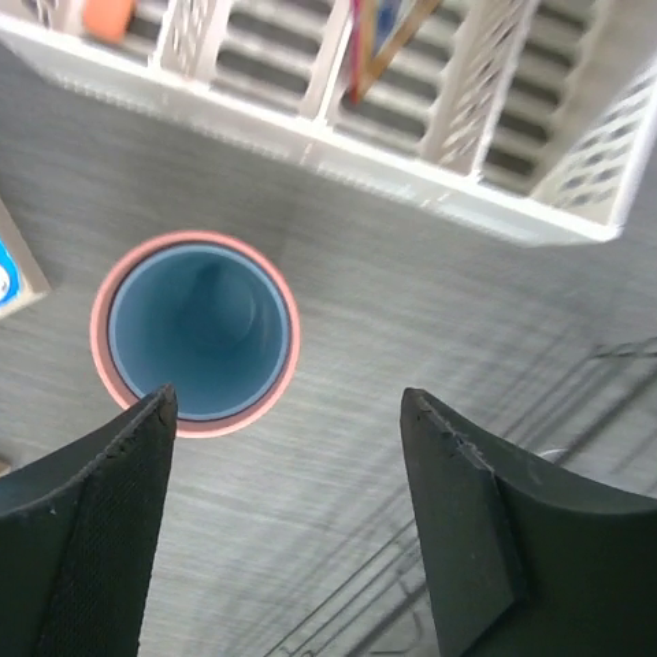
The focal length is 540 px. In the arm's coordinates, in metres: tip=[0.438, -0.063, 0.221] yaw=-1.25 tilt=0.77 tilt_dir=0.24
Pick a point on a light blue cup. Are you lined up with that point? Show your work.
Light blue cup: at (200, 318)
Where the gripper would land if it went straight down: (281, 353)
Gap right in the picture ≈ -0.046 m
Gap up in the picture ≈ 0.005 m
Picture right, in the arm's axes = (cos(yaw), sin(yaw)) = (cos(-1.25), sin(-1.25)) = (0.315, -0.949)
Picture up, in the arm's axes = (-sin(yaw), cos(yaw)) = (0.949, 0.315)
Move = gap right × picture right + gap up × picture up = -0.046 × (0.315, -0.949) + 0.005 × (0.949, 0.315) = (-0.010, 0.045) m
Goal = tip + move = (0.438, -0.063) + (-0.010, 0.045) = (0.428, -0.018) m
Length of the move = √((-0.010)² + 0.045²) = 0.046 m
Lined up (within 0.02 m)? 0.046 ≥ 0.02, so no
